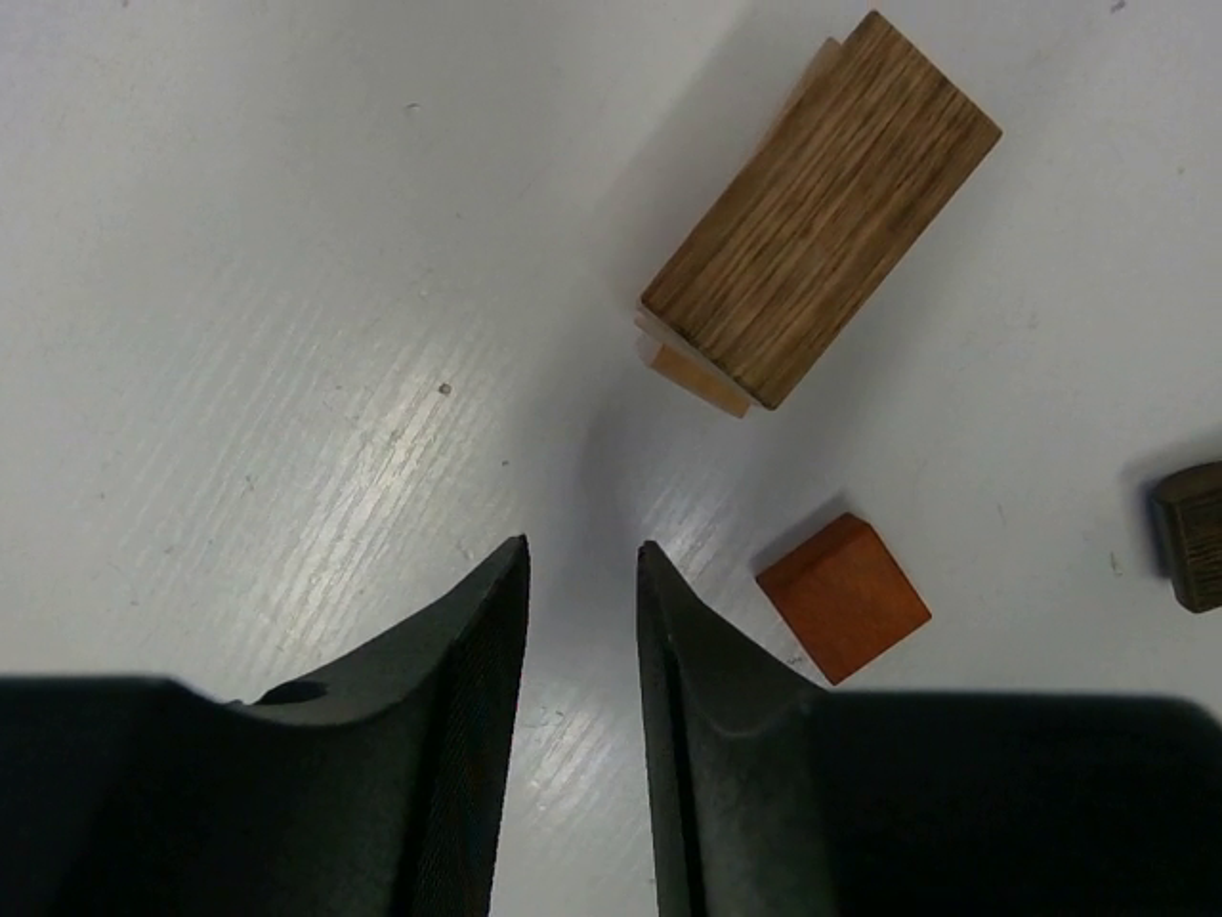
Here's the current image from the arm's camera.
Reading the image from its top edge downward, does the reddish-brown cube seen at x=841, y=598 come after the wood block tower?
yes
Would the reddish-brown cube seen at x=841, y=598 take up more of the picture if it were relocated to the wood block tower's position?
yes
